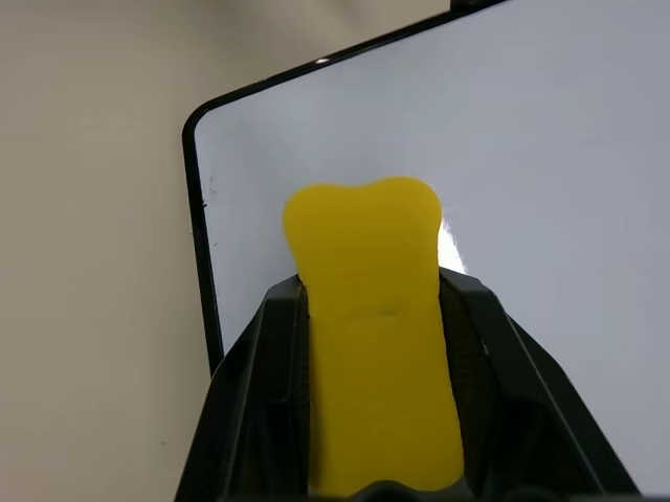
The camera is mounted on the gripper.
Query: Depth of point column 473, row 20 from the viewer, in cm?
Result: 12.9 centimeters
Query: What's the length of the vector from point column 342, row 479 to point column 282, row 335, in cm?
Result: 3.1 centimeters
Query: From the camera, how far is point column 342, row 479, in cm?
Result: 7.8 centimeters
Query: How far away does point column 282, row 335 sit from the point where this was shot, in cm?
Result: 7.2 centimeters
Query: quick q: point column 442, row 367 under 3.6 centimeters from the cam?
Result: no
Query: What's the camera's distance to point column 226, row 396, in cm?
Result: 6.4 centimeters
